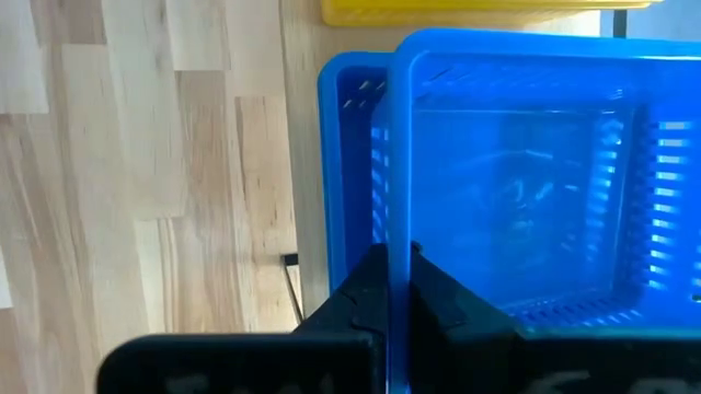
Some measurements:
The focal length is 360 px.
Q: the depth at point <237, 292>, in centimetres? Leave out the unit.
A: 32.1
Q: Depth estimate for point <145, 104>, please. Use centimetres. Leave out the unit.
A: 28.1
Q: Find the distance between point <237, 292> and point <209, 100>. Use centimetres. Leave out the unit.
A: 17.0
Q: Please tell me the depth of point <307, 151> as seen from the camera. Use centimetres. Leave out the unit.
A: 17.6
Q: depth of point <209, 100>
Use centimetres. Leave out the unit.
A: 29.5
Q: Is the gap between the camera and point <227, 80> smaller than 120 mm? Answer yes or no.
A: no
